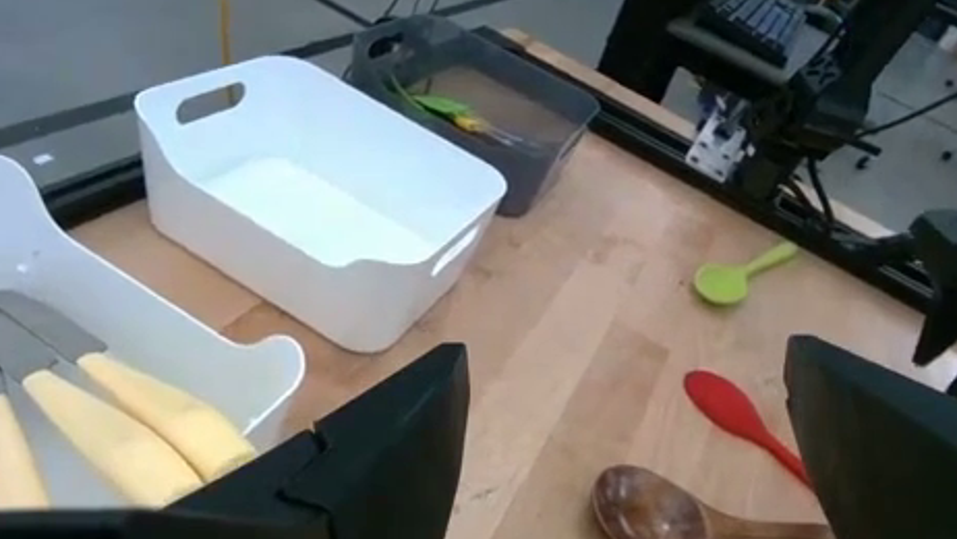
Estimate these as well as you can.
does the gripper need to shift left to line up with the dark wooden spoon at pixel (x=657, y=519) No.
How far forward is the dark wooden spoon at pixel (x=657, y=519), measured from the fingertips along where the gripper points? Roughly 0.185 meters.
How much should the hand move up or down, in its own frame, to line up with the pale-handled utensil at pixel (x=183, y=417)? Down: 0.080 meters.
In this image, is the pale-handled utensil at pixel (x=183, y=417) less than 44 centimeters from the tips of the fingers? Yes.
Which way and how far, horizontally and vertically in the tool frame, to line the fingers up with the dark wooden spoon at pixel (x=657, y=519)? Right: 0.041 meters, then down: 0.201 meters.
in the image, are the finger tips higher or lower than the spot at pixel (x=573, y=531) Higher.
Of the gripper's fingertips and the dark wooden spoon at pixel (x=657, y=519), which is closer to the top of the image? The gripper's fingertips.
